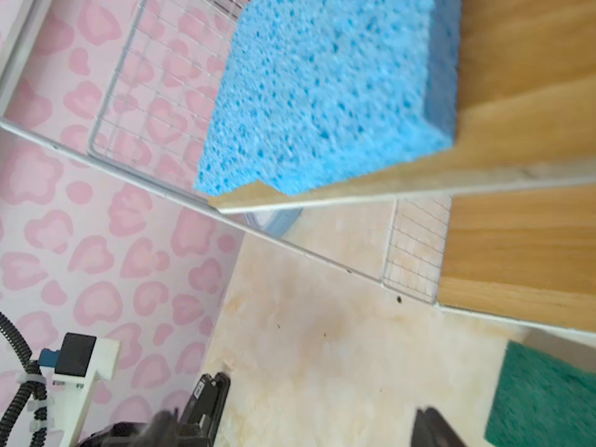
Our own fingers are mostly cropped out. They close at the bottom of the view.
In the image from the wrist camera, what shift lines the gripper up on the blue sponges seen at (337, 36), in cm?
Right by 1.6 centimeters, then up by 6.8 centimeters.
